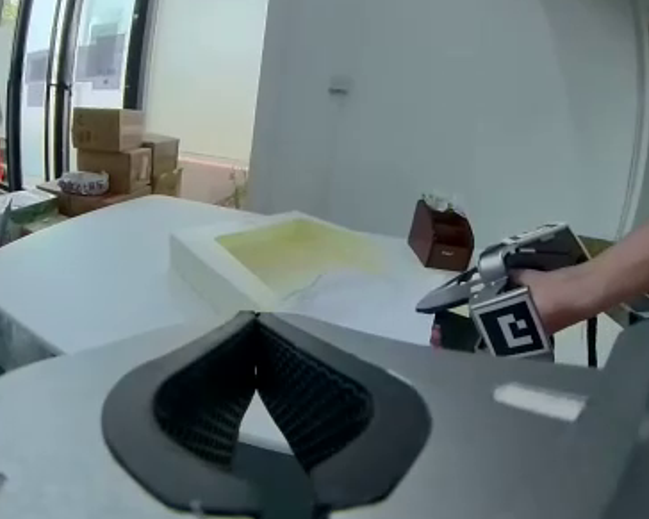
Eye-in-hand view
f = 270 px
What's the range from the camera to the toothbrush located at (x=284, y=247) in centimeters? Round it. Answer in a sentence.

I can't see the toothbrush here.

What's the distance to the surface at (x=489, y=163) from the camera position in centimeters? Round it. Tell me briefly.

Looks like 122 centimetres.

Which one is less deep in the scene, the surface at (x=336, y=6) or the box located at (x=209, y=252)? Tell me briefly.

Looks like the box located at (x=209, y=252).

